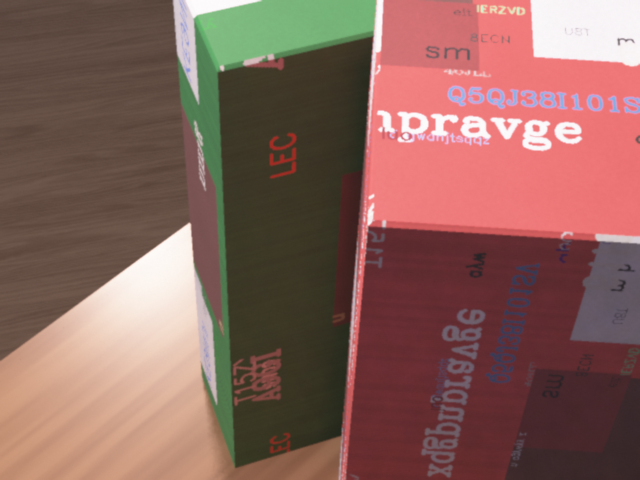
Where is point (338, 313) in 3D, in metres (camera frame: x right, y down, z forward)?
(0.005, 0.021, 0.382)

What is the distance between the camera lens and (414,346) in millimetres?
255

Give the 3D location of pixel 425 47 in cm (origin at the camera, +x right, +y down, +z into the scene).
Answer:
(2.0, -3.6, 25.4)

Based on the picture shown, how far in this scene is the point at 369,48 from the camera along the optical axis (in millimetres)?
303

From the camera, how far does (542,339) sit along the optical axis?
0.823ft

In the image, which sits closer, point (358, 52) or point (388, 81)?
point (388, 81)

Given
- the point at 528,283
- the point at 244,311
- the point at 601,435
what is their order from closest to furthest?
the point at 528,283 → the point at 601,435 → the point at 244,311

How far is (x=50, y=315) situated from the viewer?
1.972 metres

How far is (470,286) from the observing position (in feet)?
0.785

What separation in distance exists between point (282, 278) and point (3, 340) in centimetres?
165.0

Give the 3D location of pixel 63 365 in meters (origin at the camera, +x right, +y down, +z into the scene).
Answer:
(-0.086, 0.042, 0.453)

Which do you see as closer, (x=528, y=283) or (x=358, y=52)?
(x=528, y=283)

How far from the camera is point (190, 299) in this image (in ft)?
1.547

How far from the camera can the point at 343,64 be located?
304mm

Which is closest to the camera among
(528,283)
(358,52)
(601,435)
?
(528,283)

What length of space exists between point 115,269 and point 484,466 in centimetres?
177.1

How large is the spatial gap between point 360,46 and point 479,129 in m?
0.068

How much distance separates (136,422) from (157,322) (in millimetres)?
40

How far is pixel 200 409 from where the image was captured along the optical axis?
0.444 metres

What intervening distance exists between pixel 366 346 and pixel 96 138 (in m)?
1.977

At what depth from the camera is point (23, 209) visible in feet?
6.868

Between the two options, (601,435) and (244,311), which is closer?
(601,435)
